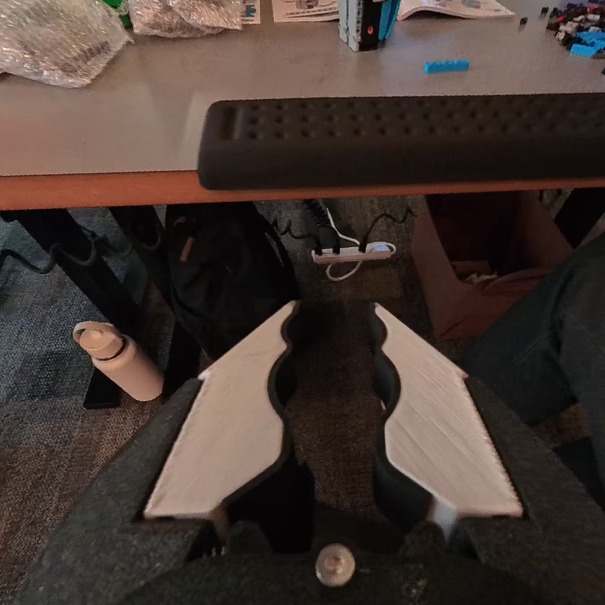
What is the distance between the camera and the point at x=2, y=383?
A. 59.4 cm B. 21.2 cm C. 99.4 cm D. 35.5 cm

C.

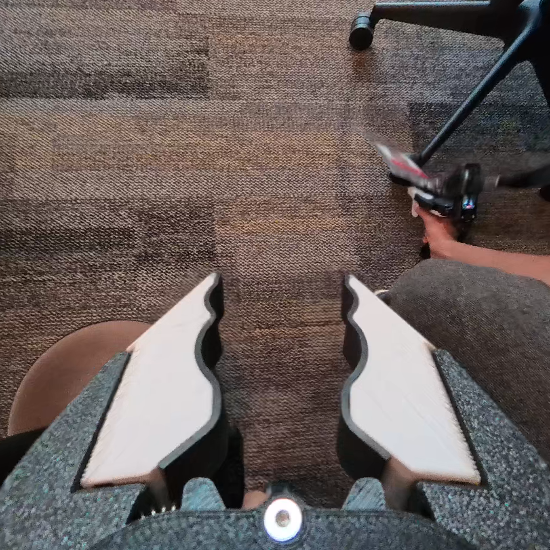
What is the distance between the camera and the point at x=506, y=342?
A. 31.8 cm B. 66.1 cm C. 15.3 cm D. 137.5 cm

C.

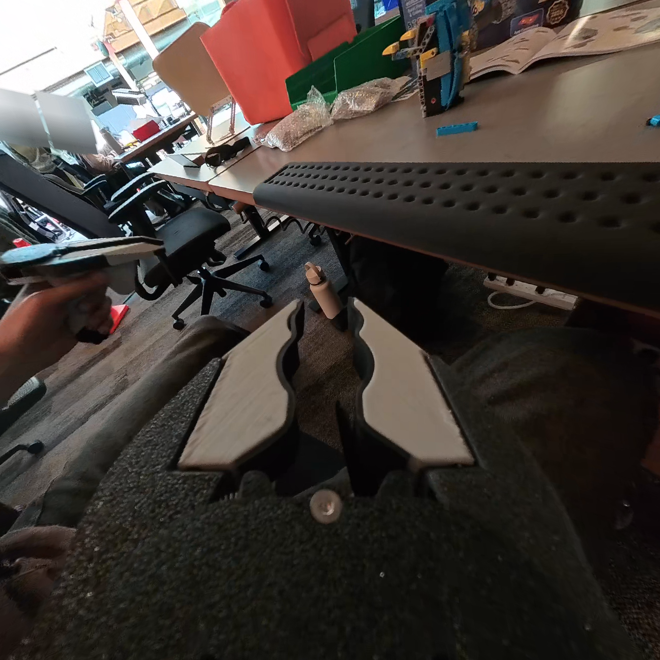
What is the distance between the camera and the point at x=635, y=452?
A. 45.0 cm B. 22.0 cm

B.

